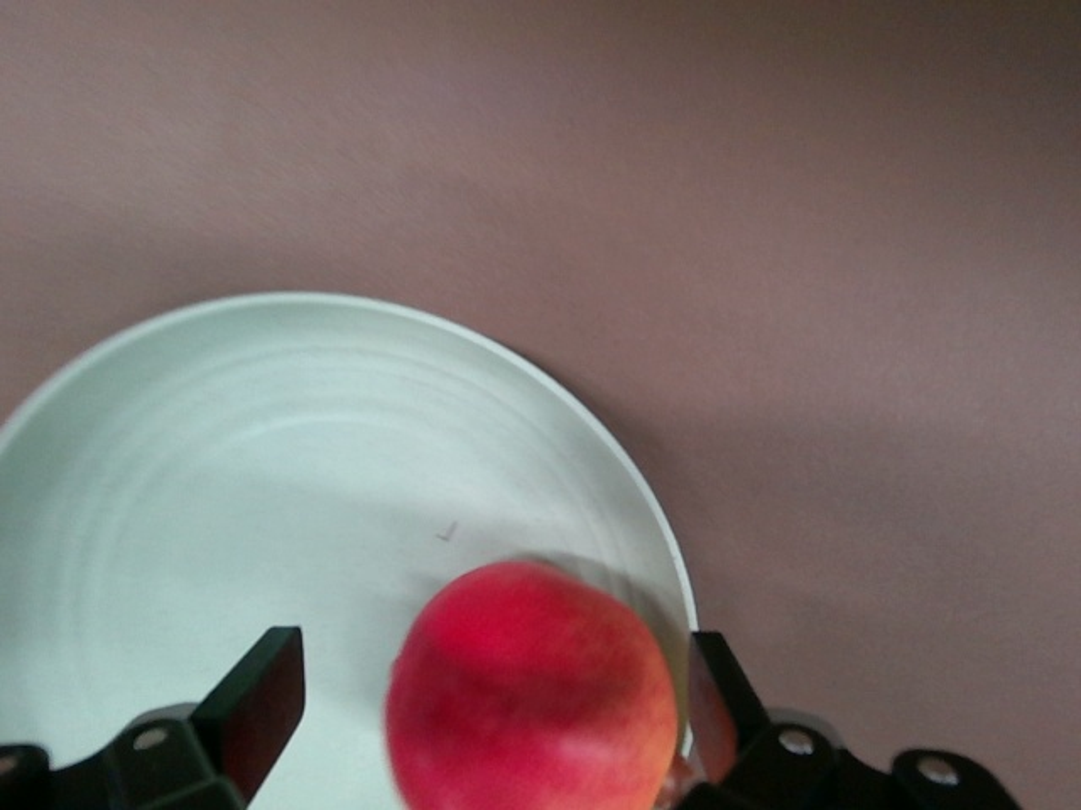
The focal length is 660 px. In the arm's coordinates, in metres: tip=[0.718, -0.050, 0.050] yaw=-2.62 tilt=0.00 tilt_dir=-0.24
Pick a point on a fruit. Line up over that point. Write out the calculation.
Fruit: at (531, 692)
Going straight down, the gripper lands at: (501, 645)
Error right in the image ≈ 0.007 m
Error up in the image ≈ -0.005 m
Image right, in the arm's axes = (cos(yaw), sin(yaw)) = (cos(-2.62), sin(-2.62)) = (-0.867, -0.498)
Image up, in the arm's axes = (-sin(yaw), cos(yaw)) = (0.498, -0.867)
Move = error right × image right + error up × image up = 0.007 × (-0.867, -0.498) + (-0.005) × (0.498, -0.867) = (-0.009, 0.001) m
Target = tip + move = (0.718, -0.050) + (-0.009, 0.001) = (0.709, -0.049) m
Length of the move = √((-0.009)² + 0.001²) = 0.009 m
Lined up before moving (within 0.02 m)? 0.009 < 0.02, so yes
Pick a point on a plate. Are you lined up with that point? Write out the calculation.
Plate: at (252, 490)
Going straight down, the gripper lands at: (501, 645)
Error right in the image ≈ -0.082 m
Error up in the image ≈ 0.030 m
Image right, in the arm's axes = (cos(yaw), sin(yaw)) = (cos(-2.62), sin(-2.62)) = (-0.867, -0.498)
Image up, in the arm's axes = (-sin(yaw), cos(yaw)) = (0.498, -0.867)
Move = error right × image right + error up × image up = -0.082 × (-0.867, -0.498) + 0.030 × (0.498, -0.867) = (0.086, 0.015) m
Target = tip + move = (0.718, -0.050) + (0.086, 0.015) = (0.804, -0.035) m
Length of the move = √(0.086² + 0.015²) = 0.087 m
Lined up (within 0.02 m)? 0.087 ≥ 0.02, so no
